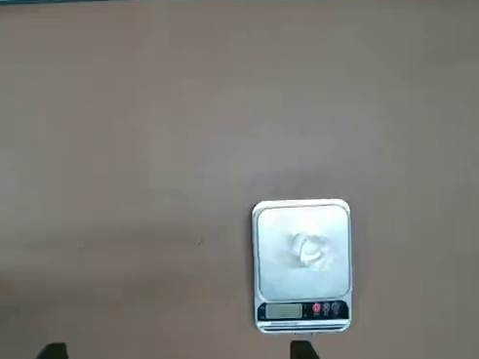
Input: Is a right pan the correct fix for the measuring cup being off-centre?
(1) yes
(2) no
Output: (1)
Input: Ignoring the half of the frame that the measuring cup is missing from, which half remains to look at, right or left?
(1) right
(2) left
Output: (1)
